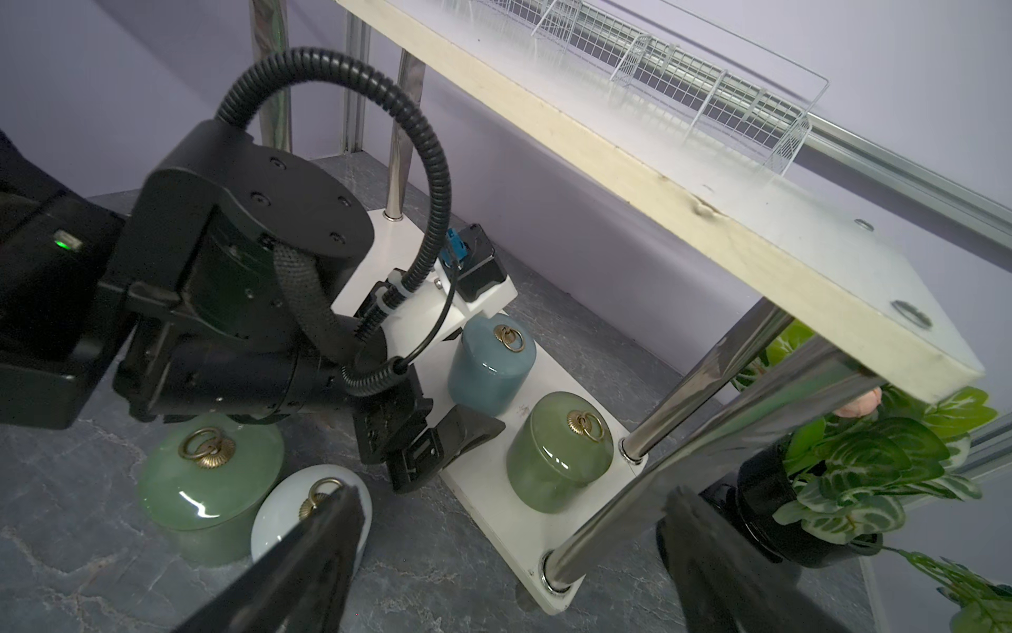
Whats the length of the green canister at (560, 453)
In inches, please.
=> around 4.0 in
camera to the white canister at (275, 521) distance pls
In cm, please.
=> About 23.7 cm from the camera.
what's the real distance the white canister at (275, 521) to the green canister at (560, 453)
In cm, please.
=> I'd say 20.5 cm.
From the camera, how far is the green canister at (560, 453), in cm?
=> I'd say 28.3 cm.
